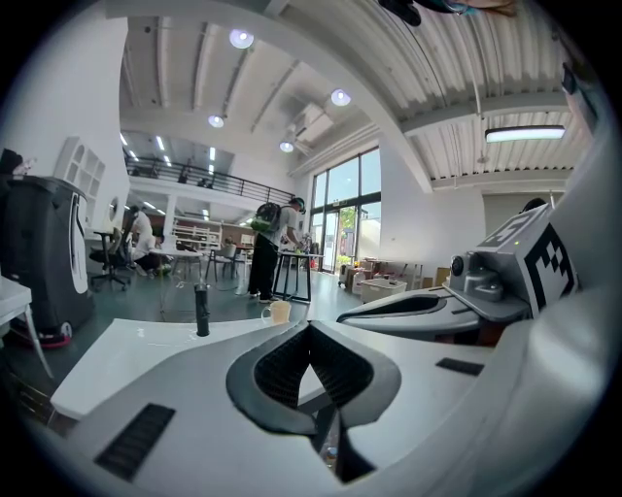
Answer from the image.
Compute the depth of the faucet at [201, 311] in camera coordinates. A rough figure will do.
~39 cm

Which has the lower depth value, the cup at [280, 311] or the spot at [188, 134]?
the cup at [280, 311]

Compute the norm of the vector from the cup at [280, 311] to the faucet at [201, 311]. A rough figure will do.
~28 cm

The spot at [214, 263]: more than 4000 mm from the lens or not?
no

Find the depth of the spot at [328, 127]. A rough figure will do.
~432 cm

